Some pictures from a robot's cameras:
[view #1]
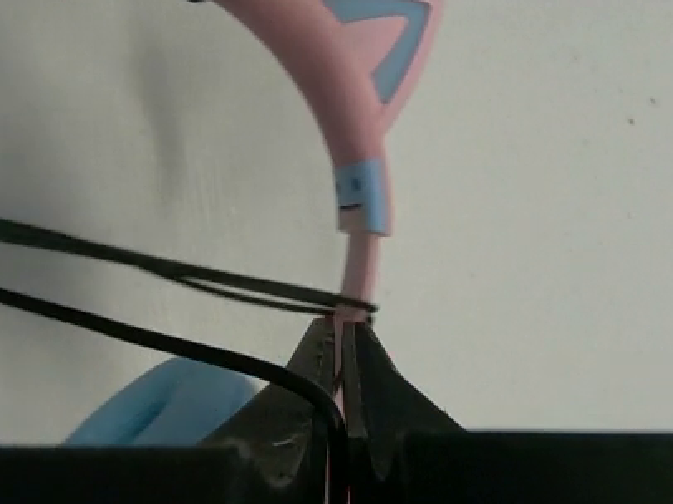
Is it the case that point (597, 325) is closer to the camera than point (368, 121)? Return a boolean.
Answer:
False
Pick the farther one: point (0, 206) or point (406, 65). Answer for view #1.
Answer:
Point (0, 206)
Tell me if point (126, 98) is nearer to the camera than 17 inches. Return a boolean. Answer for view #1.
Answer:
True
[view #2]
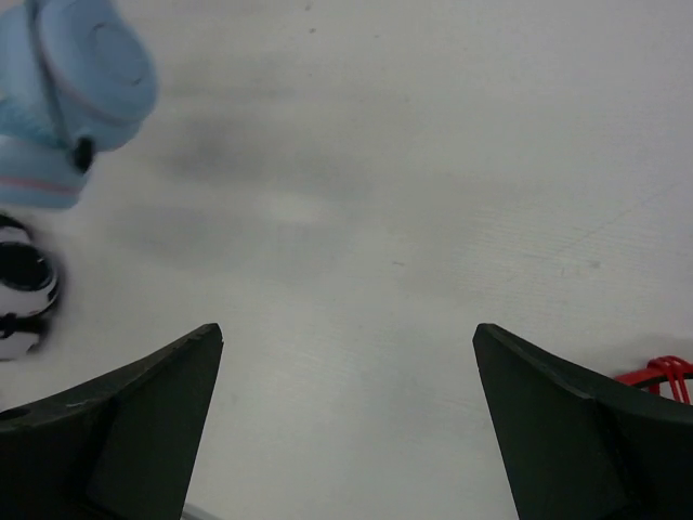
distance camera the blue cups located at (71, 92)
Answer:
Approx. 9.6 inches
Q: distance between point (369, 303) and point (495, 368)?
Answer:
Approx. 9.6 inches
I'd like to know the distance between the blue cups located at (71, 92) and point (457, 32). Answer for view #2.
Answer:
Approx. 11.9 inches
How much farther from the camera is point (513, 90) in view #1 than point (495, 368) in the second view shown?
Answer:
11.7 inches
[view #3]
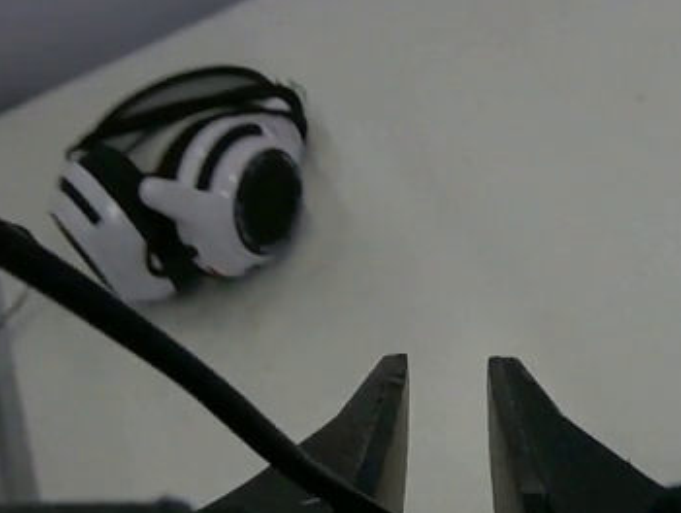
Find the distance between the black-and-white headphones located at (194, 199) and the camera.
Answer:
Approx. 17.5 inches
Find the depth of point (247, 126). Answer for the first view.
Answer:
Approx. 14.0 inches
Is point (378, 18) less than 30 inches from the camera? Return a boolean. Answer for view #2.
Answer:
True
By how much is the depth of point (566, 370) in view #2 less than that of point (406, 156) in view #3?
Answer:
17.4 inches
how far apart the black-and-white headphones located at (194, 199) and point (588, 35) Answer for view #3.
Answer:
Approx. 12.7 inches
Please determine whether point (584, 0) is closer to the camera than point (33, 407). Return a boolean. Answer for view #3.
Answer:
False
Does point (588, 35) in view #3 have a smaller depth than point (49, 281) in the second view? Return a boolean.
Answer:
False
